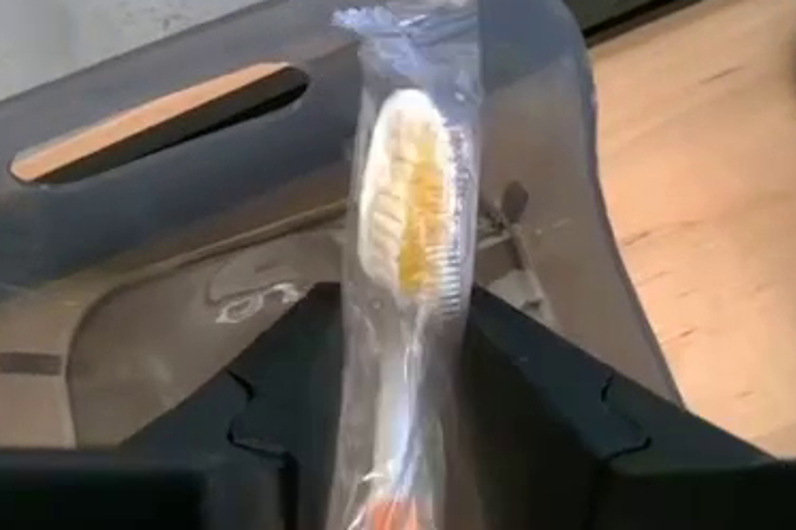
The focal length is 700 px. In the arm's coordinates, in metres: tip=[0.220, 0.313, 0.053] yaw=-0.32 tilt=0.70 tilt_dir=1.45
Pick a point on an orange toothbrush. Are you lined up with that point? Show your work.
Orange toothbrush: at (403, 208)
Spot straight below the gripper: (393, 313)
Gap right in the picture ≈ 0.003 m
Gap up in the picture ≈ 0.015 m
Picture right, in the arm's axes = (cos(yaw), sin(yaw)) = (cos(-0.32), sin(-0.32)) = (0.949, -0.315)
Picture up, in the arm's axes = (-sin(yaw), cos(yaw)) = (0.315, 0.949)
Move = gap right × picture right + gap up × picture up = 0.003 × (0.949, -0.315) + 0.015 × (0.315, 0.949) = (0.008, 0.013) m
Target = tip + move = (0.220, 0.313) + (0.008, 0.013) = (0.228, 0.326) m
Length of the move = √(0.008² + 0.013²) = 0.015 m
Lined up (within 0.02 m)? 0.015 < 0.02, so yes
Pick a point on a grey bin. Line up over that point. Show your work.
Grey bin: at (152, 263)
Spot straight below the gripper: (393, 313)
Gap right in the picture ≈ -0.067 m
Gap up in the picture ≈ 0.024 m
Picture right, in the arm's axes = (cos(yaw), sin(yaw)) = (cos(-0.32), sin(-0.32)) = (0.949, -0.315)
Picture up, in the arm's axes = (-sin(yaw), cos(yaw)) = (0.315, 0.949)
Move = gap right × picture right + gap up × picture up = -0.067 × (0.949, -0.315) + 0.024 × (0.315, 0.949) = (-0.056, 0.044) m
Target = tip + move = (0.220, 0.313) + (-0.056, 0.044) = (0.164, 0.357) m
Length of the move = √((-0.056)² + 0.044²) = 0.071 m
Lined up before the move (within 0.02 m)? 0.071 ≥ 0.02, so no
